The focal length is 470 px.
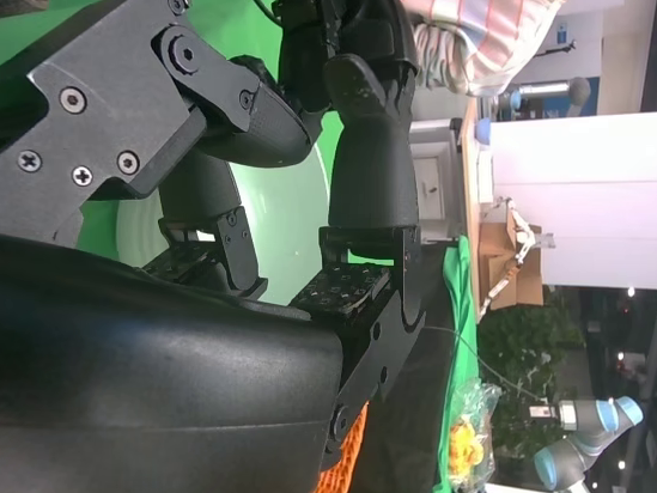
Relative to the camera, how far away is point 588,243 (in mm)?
2224

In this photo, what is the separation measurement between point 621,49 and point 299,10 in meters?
4.593

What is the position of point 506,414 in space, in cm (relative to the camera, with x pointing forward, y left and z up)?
(118.3, -45.8, -43.2)

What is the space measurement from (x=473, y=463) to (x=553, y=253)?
1570 millimetres

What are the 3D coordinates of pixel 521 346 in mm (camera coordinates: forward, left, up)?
(3618, -1519, -788)

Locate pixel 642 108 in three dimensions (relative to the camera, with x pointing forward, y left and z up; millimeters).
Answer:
(3944, -2789, 1230)

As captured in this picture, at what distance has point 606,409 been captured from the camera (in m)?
1.099

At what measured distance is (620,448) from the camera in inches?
176.35

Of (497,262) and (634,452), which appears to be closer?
(497,262)

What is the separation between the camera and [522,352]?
3631mm

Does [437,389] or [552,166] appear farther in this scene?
[552,166]

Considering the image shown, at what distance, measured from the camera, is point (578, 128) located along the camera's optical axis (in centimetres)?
197.8

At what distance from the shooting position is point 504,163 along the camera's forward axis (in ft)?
7.041

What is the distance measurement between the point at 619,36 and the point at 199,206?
184.74 inches

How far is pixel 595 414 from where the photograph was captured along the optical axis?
1.099m

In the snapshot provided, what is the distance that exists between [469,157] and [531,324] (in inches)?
86.00

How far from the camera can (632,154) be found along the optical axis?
6.465ft

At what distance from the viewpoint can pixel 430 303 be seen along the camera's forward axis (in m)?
1.190

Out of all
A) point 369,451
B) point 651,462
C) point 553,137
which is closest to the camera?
point 369,451

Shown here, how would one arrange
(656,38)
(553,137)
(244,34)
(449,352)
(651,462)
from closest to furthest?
(244,34) → (449,352) → (553,137) → (656,38) → (651,462)

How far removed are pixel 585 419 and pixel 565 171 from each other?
4.359 ft

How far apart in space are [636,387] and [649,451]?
63.4 cm

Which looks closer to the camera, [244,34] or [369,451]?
[244,34]
